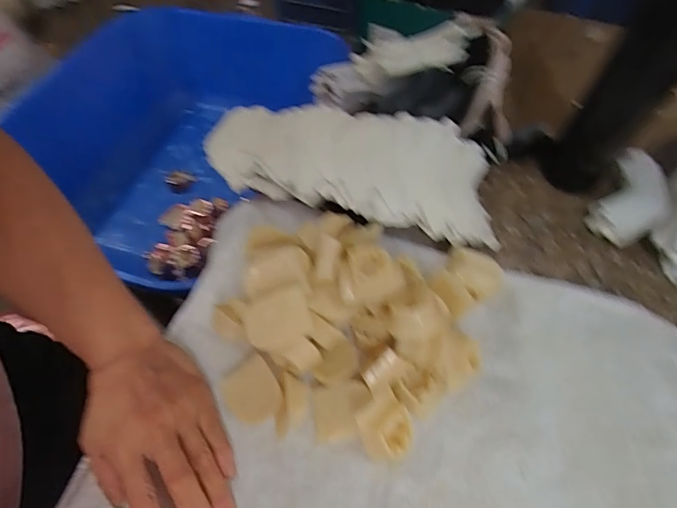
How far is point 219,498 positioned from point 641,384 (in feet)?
1.046

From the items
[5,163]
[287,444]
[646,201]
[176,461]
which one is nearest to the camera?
[5,163]

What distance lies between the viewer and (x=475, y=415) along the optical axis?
0.314 m

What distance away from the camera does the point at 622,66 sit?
362mm

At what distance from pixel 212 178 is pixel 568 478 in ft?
2.371

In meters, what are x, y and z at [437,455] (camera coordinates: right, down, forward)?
(0.074, 0.151, 0.301)

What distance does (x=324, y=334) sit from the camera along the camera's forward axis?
316 millimetres

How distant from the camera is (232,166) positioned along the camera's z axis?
1.363 feet

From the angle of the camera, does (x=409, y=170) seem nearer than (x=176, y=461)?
No

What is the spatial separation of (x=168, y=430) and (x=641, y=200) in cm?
47.7

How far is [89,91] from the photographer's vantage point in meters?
0.867

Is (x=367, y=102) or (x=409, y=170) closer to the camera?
(x=409, y=170)

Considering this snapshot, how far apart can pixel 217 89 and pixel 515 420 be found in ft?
2.711

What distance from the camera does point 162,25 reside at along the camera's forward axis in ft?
2.583

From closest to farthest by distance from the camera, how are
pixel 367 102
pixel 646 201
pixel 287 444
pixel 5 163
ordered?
1. pixel 5 163
2. pixel 287 444
3. pixel 646 201
4. pixel 367 102

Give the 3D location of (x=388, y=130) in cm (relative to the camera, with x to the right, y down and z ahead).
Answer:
(5.3, -13.1, 42.4)

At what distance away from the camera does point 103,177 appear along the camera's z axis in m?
0.811

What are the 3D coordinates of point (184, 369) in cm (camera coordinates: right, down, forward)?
(-12.0, 9.0, 31.3)

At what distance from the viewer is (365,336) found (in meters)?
0.331

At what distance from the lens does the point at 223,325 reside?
313 mm

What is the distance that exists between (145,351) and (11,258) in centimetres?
10.9

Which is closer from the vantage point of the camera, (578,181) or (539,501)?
(539,501)

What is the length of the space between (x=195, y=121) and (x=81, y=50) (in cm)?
25.1
